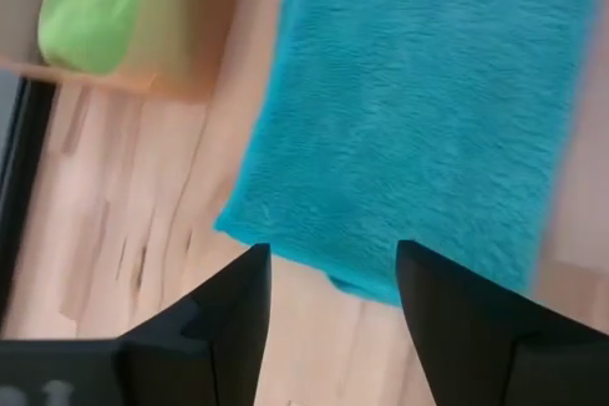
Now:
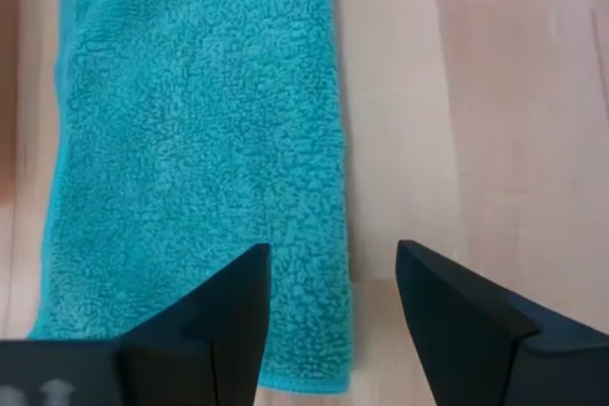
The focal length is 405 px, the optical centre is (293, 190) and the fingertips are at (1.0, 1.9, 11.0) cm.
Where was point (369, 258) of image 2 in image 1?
[559, 240]
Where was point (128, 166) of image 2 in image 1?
[337, 100]
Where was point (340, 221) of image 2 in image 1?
[549, 198]
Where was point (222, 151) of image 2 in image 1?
[437, 110]
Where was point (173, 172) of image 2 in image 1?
[382, 116]
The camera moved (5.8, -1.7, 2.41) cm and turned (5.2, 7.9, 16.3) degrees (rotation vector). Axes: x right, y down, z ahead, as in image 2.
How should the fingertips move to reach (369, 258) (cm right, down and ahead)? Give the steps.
Same point in image 1: (559, 240)
Lens distortion: small
Without the rotation = (559, 240) rotated by (-5.2, -7.9, -16.3) degrees = (495, 208)
Parallax in x = 495 - 369 = 126 px
Pixels from centre = 495 - 293 = 202 px
Depth = (focal length * move right - pixels from centre * move ahead) / parallax = (405 * 5.8 - 202 * 2.41) / 126 = (2349 - 486.82) / 126 = 1862.18 / 126 = 14.8 cm
Right of the camera = (x - centre x) * depth / focal length = (369 - 293) * 14.8 / 405 = 2.8 cm
Down from the camera = (y - centre y) * depth / focal length = (258 - 190) * 14.8 / 405 = 2.5 cm
From the fingertips = (right, down, depth) - fingertips = (2.8, 2.5, 14.8) - (1.0, 1.9, 11.0) = (1.8, 0.6, 3.8) cm
If I closed now, would that point be between the fingertips? no
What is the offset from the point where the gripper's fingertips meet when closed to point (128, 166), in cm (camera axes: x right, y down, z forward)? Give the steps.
Same point in image 1: (337, 100)
Lens distortion: small
Without the rotation = (337, 100) rotated by (-5.2, -7.9, -16.3) degrees = (260, 137)
Parallax in x = 260 - 128 = 132 px
Pixels from centre = 260 - 293 = -33 px
Depth = (focal length * move right - pixels from centre * move ahead) / parallax = (405 * 5.8 - (-33) * 2.41) / 132 = (2349 - (-79.53)) / 132 = 2428.53 / 132 = 18.4 cm
Right of the camera = (x - centre x) * depth / focal length = (128 - 293) * 18.4 / 405 = -7.5 cm
Down from the camera = (y - centre y) * depth / focal length = (166 - 190) * 18.4 / 405 = -1.1 cm
From the fingertips = (right, down, depth) - fingertips = (-7.5, -1.1, 18.4) - (1.0, 1.9, 11.0) = (-8.5, -3.0, 7.4) cm
If I closed now, would that point be between the fingertips? no
